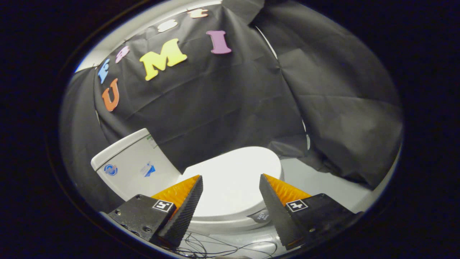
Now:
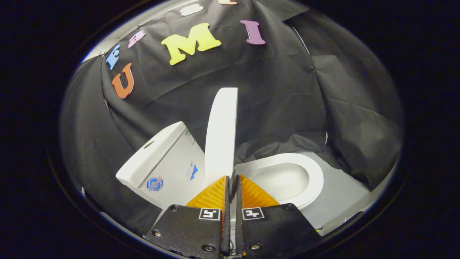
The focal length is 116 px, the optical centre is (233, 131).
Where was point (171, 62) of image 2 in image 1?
[146, 78]
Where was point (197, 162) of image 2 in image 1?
[157, 164]
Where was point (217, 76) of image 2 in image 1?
[186, 89]
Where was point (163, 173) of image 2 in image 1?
[118, 164]
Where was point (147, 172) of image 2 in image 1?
[105, 160]
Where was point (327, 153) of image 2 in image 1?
[312, 156]
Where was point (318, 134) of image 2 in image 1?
[297, 137]
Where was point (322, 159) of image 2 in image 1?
[306, 164]
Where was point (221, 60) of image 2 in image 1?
[189, 73]
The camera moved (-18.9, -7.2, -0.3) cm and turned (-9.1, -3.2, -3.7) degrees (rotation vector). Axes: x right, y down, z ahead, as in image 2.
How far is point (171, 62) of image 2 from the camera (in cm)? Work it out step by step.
In image 1: (146, 78)
Lens distortion: too large to triangulate
Depth by eye ≈ 62.8 cm
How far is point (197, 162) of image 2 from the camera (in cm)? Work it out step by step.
In image 1: (157, 164)
Lens distortion: too large to triangulate
Depth by eye ≈ 47.6 cm
